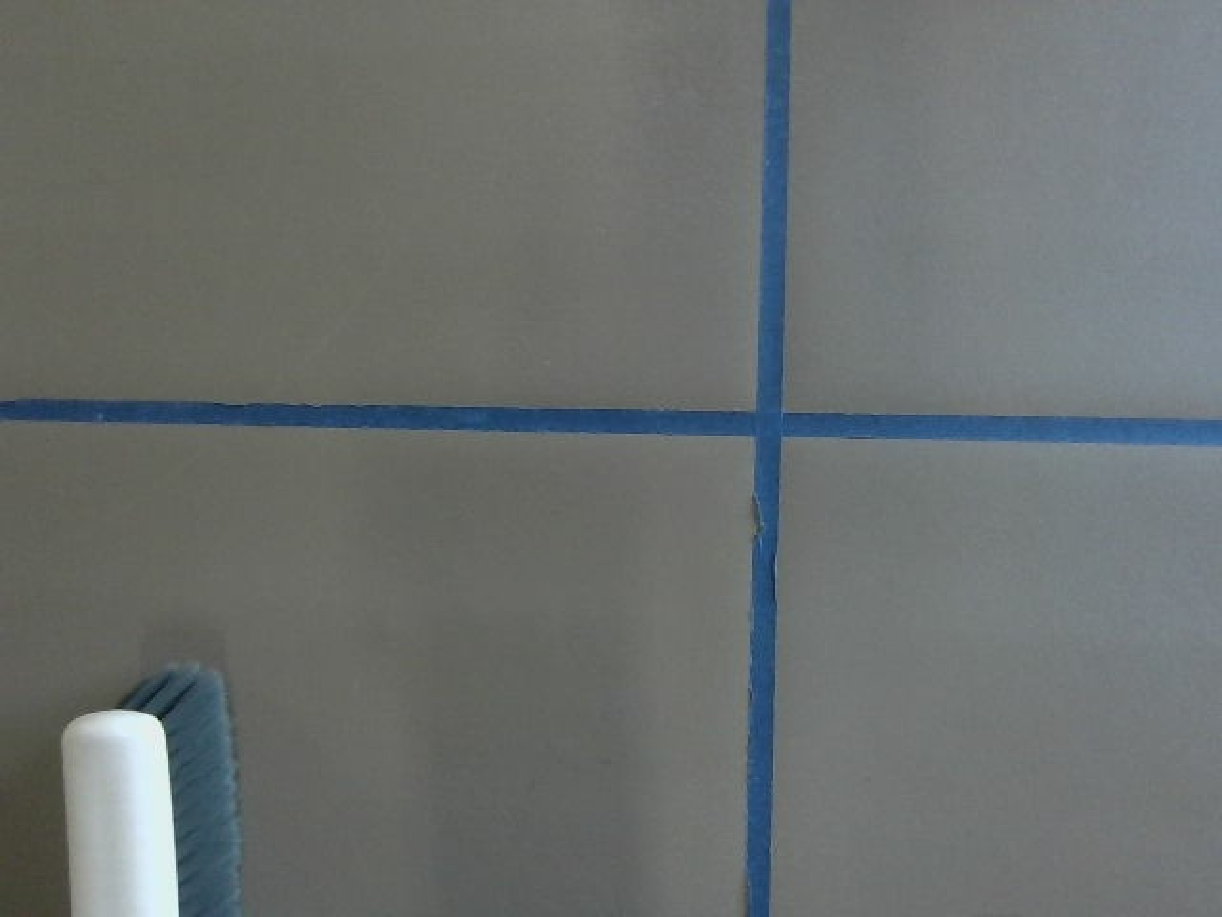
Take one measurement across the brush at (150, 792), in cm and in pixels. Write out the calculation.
Physical size ≈ 6.7 cm
Endpoints: (65, 796), (235, 789)
Size in the image = sqrt((235 - 65)^2 + (796 - 789)^2) = 170 px
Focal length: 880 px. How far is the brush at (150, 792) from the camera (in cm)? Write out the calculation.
Depth = focal length * physical size / size in the image = 880 * 6.7 / 170 = 34.7 cm
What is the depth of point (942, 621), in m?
0.348
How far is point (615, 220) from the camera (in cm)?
36.5
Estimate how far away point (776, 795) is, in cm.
35.2
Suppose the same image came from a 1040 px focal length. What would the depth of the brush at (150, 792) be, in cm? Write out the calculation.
Depth = focal length * physical size / size in the image = 1040 * 6.7 / 170 = 41.0 cm
